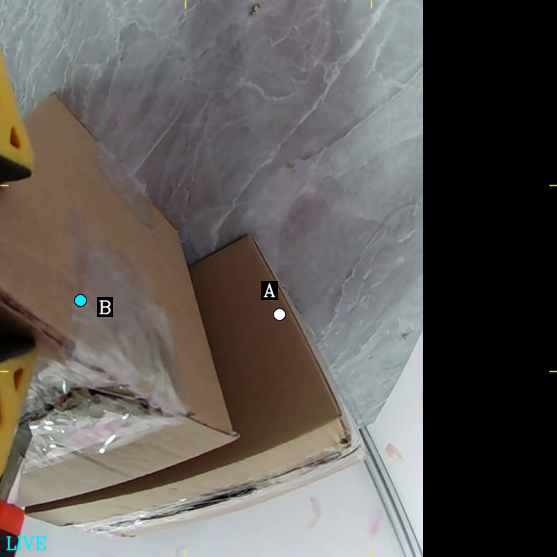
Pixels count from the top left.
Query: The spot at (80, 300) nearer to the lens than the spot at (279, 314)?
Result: Yes.
